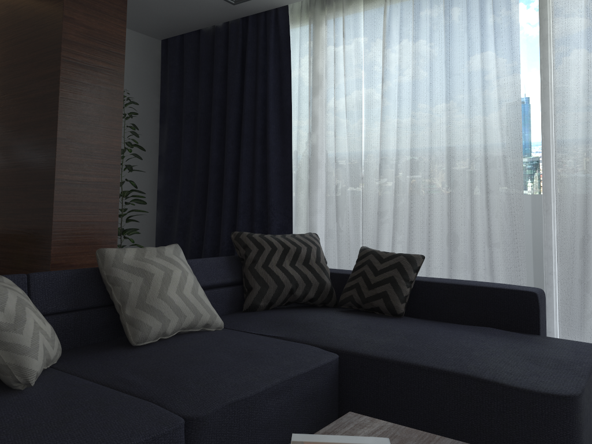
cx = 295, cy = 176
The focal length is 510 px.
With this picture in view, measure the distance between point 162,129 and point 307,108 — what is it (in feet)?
5.40

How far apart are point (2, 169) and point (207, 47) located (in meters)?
2.06

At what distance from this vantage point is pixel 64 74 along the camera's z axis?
313 centimetres

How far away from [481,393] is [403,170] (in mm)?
2019

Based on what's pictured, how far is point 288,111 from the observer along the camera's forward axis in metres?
4.13

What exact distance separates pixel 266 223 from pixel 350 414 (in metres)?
2.97

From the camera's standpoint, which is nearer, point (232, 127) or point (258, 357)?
point (258, 357)

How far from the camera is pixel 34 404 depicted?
4.65 feet

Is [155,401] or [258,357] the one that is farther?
[258,357]

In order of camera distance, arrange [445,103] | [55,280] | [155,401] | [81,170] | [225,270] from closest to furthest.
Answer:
[155,401]
[55,280]
[225,270]
[81,170]
[445,103]

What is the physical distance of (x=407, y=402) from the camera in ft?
6.30

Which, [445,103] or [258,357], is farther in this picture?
[445,103]

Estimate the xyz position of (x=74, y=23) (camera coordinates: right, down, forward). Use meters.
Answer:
(-1.38, -0.95, 3.19)

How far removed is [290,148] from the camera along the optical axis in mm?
4099

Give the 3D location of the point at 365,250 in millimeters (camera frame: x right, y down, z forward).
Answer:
(408, 431, 2993)

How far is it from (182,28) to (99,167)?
1.96 meters

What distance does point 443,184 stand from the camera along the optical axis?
3.46 meters

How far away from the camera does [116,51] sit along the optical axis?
11.3 feet

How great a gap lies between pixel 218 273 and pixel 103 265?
2.59 ft

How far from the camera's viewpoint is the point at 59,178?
10.1 feet

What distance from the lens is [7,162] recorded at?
340 centimetres

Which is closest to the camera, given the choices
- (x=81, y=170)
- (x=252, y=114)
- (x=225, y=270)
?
(x=225, y=270)

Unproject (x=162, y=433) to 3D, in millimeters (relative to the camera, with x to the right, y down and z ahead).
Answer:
(-343, 658, 1307)
